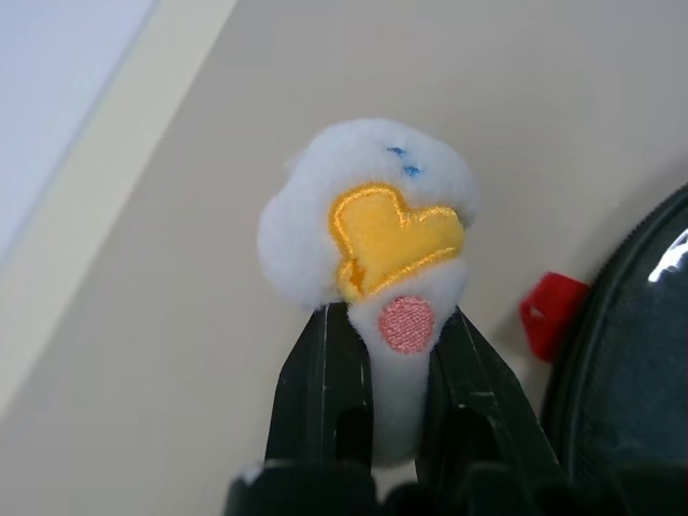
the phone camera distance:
Not in view.
can see the white plush ball charm:
1.
